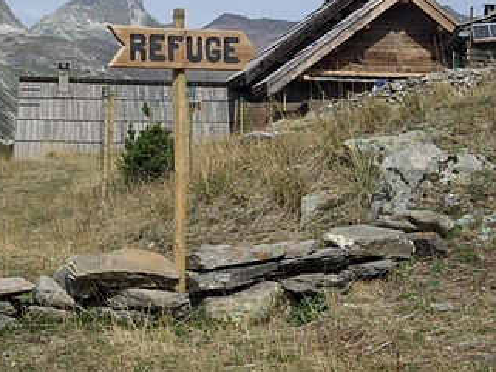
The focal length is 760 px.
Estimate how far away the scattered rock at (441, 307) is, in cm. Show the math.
Endpoints: (429, 306), (453, 306)
Real size: about 17.3 cm
Size in pixels = 453 - 429 = 24 px
Depth = focal length * real size / size in pixels = 760 * 17.3 / 24 = 547.8 cm
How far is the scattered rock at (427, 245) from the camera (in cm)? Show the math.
Endpoints: (406, 234), (448, 251)
Real size: about 38.4 cm
Size in pixels = sqrt((448 - 406)^2 + (251 - 234)^2) = 45 px
Depth = focal length * real size / size in pixels = 760 * 38.4 / 45 = 648.5 cm
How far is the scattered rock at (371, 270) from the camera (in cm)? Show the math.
Endpoints: (347, 270), (395, 262)
Real size: about 39.3 cm
Size in pixels = sqrt((395 - 347)^2 + (270 - 262)^2) = 49 px
Depth = focal length * real size / size in pixels = 760 * 39.3 / 49 = 609.6 cm
